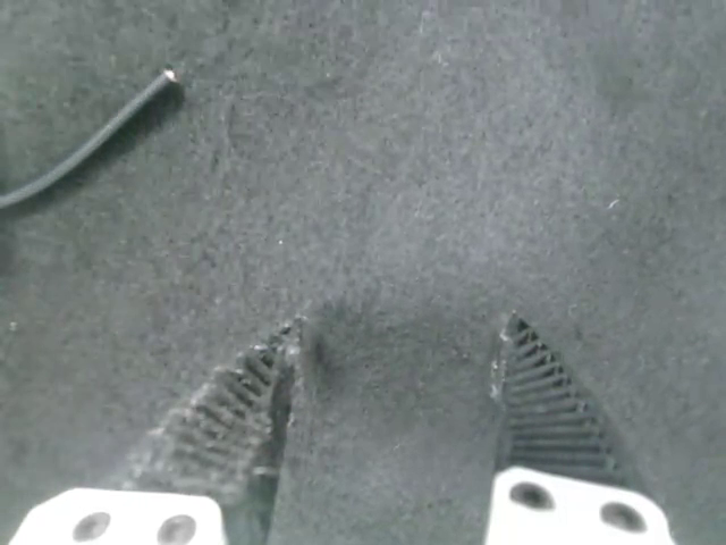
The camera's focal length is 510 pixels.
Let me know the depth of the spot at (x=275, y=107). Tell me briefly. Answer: That's 123 millimeters.
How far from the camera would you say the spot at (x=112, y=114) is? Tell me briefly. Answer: It's 121 millimeters away.
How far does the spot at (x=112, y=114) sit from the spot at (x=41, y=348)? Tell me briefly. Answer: My estimate is 61 millimeters.
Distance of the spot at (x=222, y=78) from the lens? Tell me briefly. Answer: Approximately 122 millimeters.
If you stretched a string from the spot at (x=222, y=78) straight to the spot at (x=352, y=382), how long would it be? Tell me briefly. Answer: 81 millimeters
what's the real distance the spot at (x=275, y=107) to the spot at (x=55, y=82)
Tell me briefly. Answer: Straight line: 51 millimeters.
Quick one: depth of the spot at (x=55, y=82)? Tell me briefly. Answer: The camera is 120 millimeters from the spot at (x=55, y=82).
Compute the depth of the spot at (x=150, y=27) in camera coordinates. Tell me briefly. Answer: Maybe 119 millimeters.
